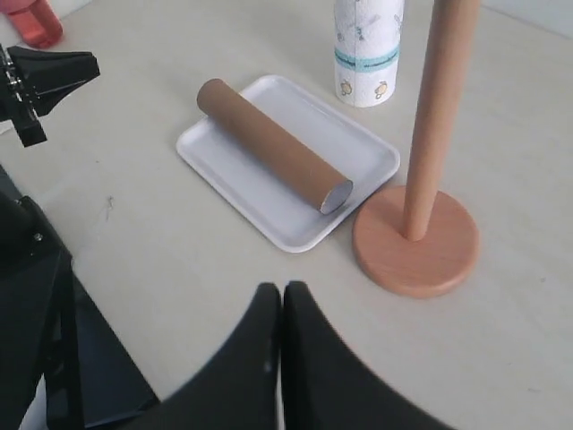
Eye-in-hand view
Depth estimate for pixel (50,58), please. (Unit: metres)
About 0.429 metres from the camera.
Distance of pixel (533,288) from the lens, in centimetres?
Looks like 43.5 centimetres.
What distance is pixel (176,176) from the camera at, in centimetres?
It's 58.6 centimetres away.
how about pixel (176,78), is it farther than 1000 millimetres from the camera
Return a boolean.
false
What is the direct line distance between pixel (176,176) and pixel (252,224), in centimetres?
They're about 13.5 centimetres apart.
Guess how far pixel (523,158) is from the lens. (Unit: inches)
Close to 20.6 inches.
